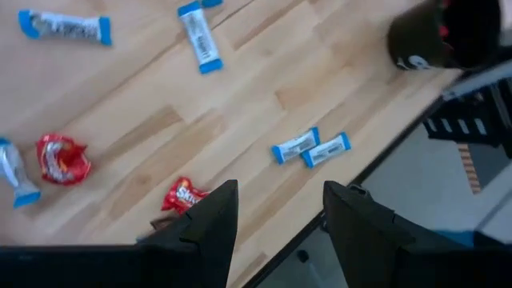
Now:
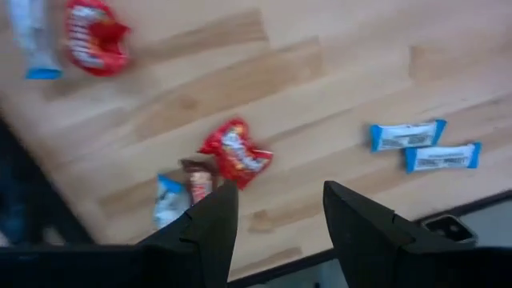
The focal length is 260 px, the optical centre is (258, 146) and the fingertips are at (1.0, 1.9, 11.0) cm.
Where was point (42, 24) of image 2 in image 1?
[16, 165]
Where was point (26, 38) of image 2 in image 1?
[11, 178]
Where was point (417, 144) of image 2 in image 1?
[306, 148]
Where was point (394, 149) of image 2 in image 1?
[294, 156]
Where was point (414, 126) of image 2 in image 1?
[299, 137]
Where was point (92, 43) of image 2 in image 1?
[61, 165]
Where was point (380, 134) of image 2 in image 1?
[279, 150]
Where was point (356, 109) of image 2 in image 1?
[258, 141]
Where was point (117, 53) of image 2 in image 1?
[82, 164]
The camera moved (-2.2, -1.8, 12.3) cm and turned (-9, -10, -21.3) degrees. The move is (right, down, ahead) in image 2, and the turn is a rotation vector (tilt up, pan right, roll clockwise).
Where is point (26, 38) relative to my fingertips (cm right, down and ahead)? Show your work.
Match in image 1: (11, 178)
Lens distortion: small
Without the rotation = (11, 178) rotated by (9, 10, 21.3) degrees = (93, 63)
Disparity in x = 93 − 26 = 67 px
Pixels from centre = 93 − 258 = -165 px
Depth = (focal length × move right − pixels from centre × move ahead) ÷ disparity = (260 × (-2.2) − (-165) × 12.3) ÷ 67 = (-572 − (-2029.5)) ÷ 67 = 1457.5 ÷ 67 = 21.8 cm
Right of the camera ≈ -19.7 cm
Down from the camera ≈ -9.2 cm
Offset = (right, down, depth) − fingertips = (-19.7, -9.2, 21.8) − (1.0, 1.9, 11.0) = (-20.7, -11.1, 10.8) cm
Would the fingertips close on that exact spot? no
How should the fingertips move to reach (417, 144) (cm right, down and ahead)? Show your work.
Match in image 1: (306, 148)
Lens distortion: small
Without the rotation = (306, 148) rotated by (9, 10, 21.3) degrees = (358, 134)
Disparity in x = 358 − 417 = -59 px
Pixels from centre = 358 − 258 = 100 px
Depth = (focal length × move right − pixels from centre × move ahead) ÷ disparity = (260 × (-2.2) − 100 × 12.3) ÷ (-59) = (-572 − 1230) ÷ (-59) = -1802 ÷ (-59) = 30.5 cm
Right of the camera ≈ 18.8 cm
Down from the camera ≈ -0.2 cm
Offset = (right, down, depth) − fingertips = (18.8, -0.2, 30.5) − (1.0, 1.9, 11.0) = (17.8, -2.1, 19.5) cm
Would the fingertips close on that exact spot? no
